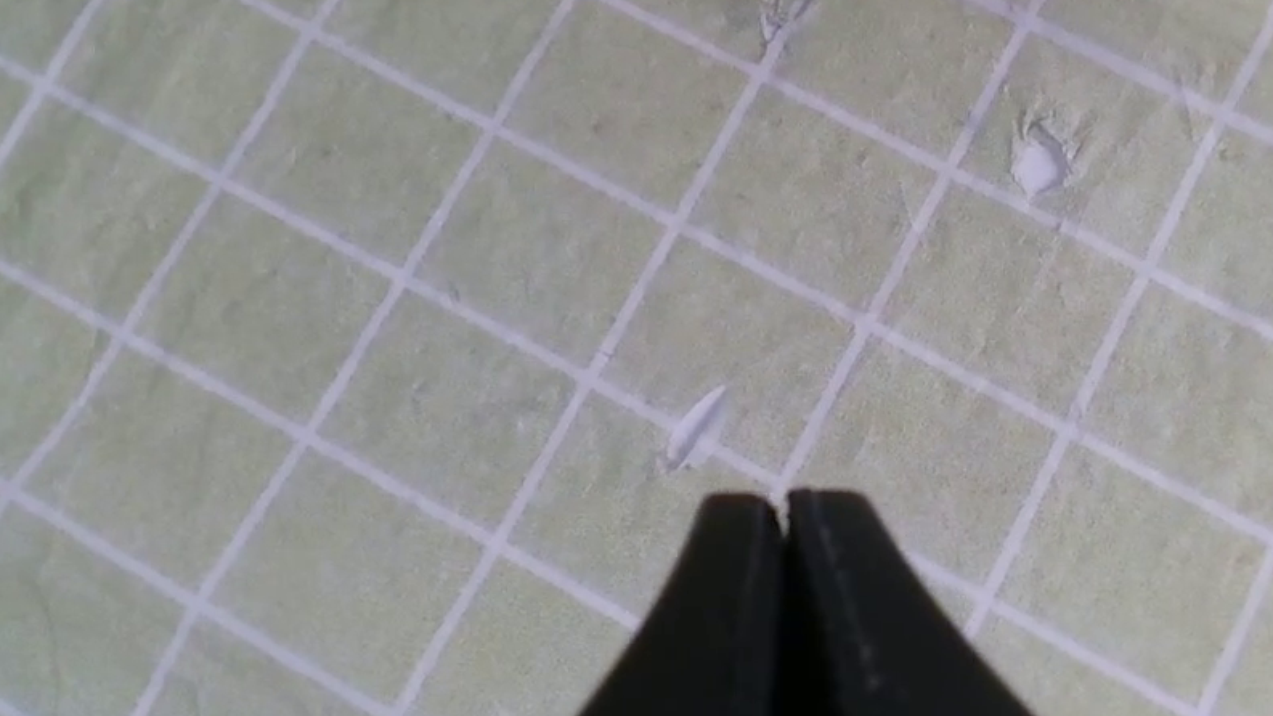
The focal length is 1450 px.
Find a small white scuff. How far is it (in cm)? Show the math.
Pixel: (699, 424)
Opposite edges: (667, 471), (725, 387)
Size in pixels = sqrt((725 - 667)^2 + (471 - 387)^2) = 102 px
Actual size ≈ 2.2 cm
Distance from the camera = focal length * actual size / size in pixels = 1450 * 2.2 / 102 = 31.3 cm
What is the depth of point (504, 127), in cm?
33.1
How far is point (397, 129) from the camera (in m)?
0.331
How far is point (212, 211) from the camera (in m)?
0.328
